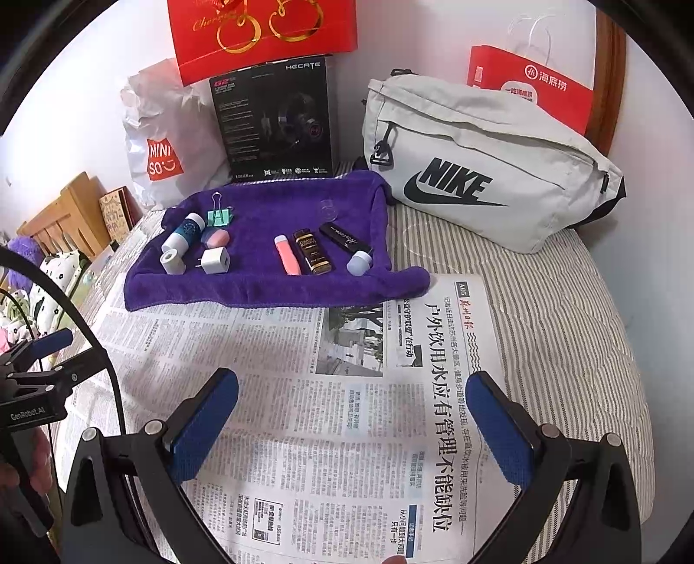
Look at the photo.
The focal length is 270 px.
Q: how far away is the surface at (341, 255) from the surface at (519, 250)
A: 25.0 centimeters
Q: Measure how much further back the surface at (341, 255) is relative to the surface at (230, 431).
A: 12.8 centimeters
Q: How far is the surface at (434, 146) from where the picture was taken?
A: 29.8 centimeters
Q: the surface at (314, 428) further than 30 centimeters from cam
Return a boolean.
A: False
